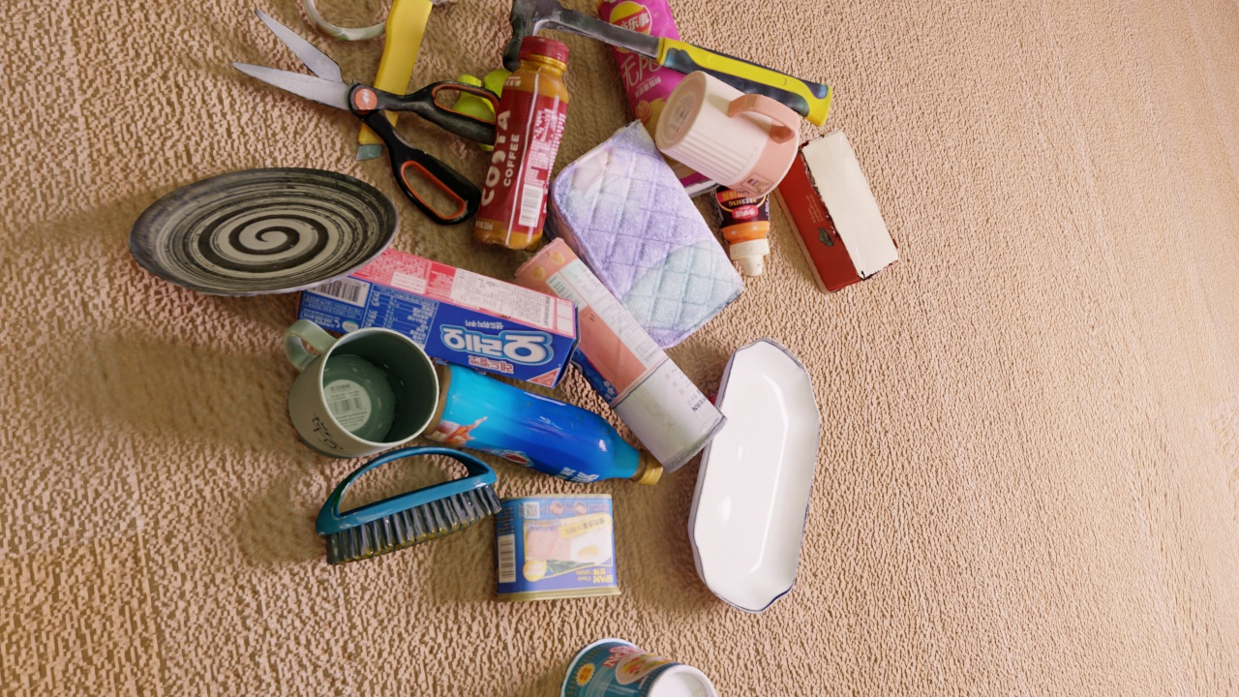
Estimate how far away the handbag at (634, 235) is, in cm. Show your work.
Edge pixels: (577, 158), (697, 330)
Physical size across the view ≈ 19.7 cm
Size in the image = √((697 − 577)² + (330 − 158)²) = 210 px
Focal length ≈ 890 px
Distance = focal length × physical size / size in the image = 890 × 19.7 / 210 = 83.5 cm
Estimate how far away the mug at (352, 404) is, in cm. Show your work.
Edge pixels: (289, 389), (439, 390)
Physical size across the view ≈ 10.8 cm
Size in the image = √((439 − 289)² + (390 − 389)²) = 150 px
Distance = focal length × physical size / size in the image = 890 × 10.8 / 150 = 64.1 cm
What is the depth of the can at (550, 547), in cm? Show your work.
Edge pixels: (495, 547), (614, 547)
Physical size across the view ≈ 9.8 cm
Size in the image = 614 − 495 = 119 px
Distance = focal length × physical size / size in the image = 890 × 9.8 / 119 = 73.3 cm
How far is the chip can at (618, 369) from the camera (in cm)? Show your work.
Edge pixels: (527, 260), (701, 450)
Physical size across the view ≈ 22.2 cm
Size in the image = √((701 − 527)² + (450 − 260)²) = 258 px
Distance = focal length × physical size / size in the image = 890 × 22.2 / 258 = 76.6 cm
